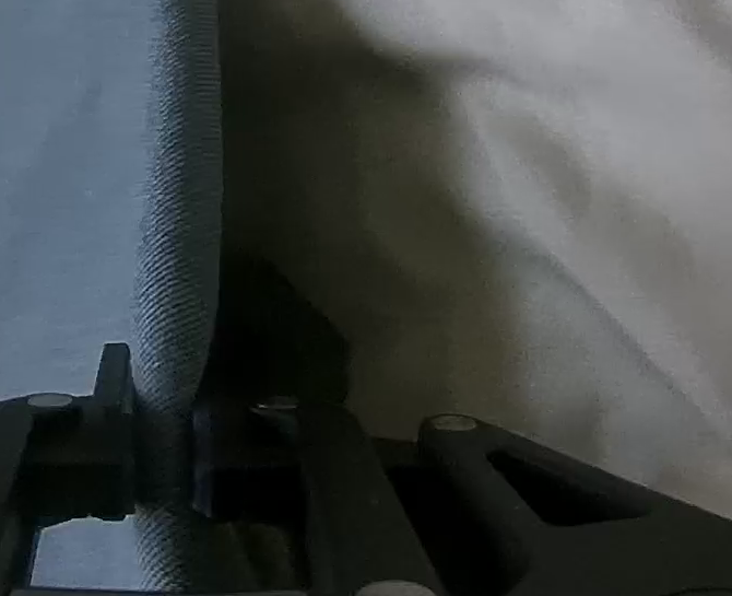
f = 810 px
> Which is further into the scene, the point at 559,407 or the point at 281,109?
The point at 281,109.
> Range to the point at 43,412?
3.7 inches.
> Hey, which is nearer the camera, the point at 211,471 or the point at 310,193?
The point at 211,471.
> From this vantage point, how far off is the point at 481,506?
3.0 inches.
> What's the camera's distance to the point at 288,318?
6.1 inches.
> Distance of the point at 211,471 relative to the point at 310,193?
3.5 inches.
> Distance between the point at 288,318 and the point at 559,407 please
2.1 inches.
